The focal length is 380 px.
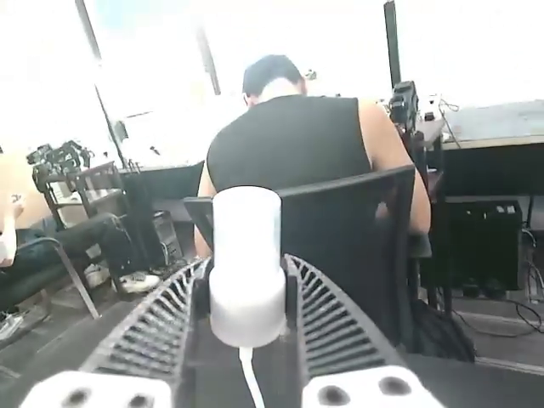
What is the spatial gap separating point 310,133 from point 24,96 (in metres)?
2.43

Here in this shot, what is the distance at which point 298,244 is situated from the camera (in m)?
0.68

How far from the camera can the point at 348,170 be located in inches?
30.93

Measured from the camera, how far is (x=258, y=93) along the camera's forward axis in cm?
95.7

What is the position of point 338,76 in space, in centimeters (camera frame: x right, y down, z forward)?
(35.4, -60.4, 191.8)

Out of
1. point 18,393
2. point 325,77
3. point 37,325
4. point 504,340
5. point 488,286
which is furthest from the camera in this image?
point 37,325

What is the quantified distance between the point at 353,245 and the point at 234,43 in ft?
5.93

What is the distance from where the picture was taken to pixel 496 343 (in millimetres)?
1327

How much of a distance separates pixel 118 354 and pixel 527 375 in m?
0.49

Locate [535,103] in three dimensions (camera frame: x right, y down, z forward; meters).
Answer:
(0.953, -0.339, 1.370)

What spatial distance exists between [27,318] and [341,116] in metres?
2.35

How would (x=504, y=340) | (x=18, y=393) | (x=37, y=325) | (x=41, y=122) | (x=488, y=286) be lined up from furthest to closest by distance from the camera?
1. (x=41, y=122)
2. (x=37, y=325)
3. (x=488, y=286)
4. (x=504, y=340)
5. (x=18, y=393)

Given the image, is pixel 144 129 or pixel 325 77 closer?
pixel 325 77

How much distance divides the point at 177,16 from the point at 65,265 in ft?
5.07

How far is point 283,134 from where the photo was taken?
2.657ft

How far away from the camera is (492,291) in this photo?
159.0 centimetres

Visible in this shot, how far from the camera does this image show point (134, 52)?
2560mm

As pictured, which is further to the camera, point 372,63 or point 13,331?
point 13,331

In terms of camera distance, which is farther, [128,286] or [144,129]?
[144,129]

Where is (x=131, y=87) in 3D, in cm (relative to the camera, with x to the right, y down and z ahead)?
(-94.4, -77.6, 269.3)

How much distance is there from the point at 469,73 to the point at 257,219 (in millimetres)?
1738

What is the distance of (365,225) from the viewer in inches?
26.27

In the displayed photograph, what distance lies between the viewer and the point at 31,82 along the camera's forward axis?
98.67 inches
